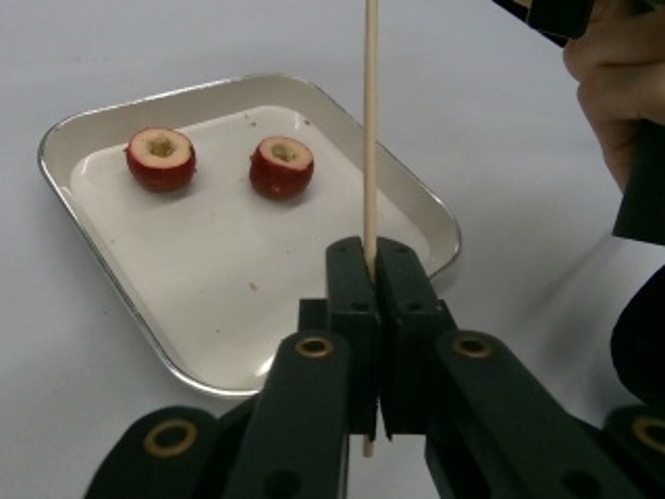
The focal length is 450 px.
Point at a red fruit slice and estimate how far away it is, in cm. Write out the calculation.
Pixel: (163, 161)
Edge pixels: (127, 159), (194, 159)
Size in the image = 194 - 127 = 67 px
Real size ≈ 2.7 cm
Distance = focal length × real size / size in the image = 450 × 2.7 / 67 = 18.1 cm
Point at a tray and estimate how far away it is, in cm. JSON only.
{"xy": [208, 252], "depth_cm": 19.3}
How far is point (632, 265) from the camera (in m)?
0.266
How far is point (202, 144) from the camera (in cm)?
23.1
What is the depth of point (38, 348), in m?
0.154
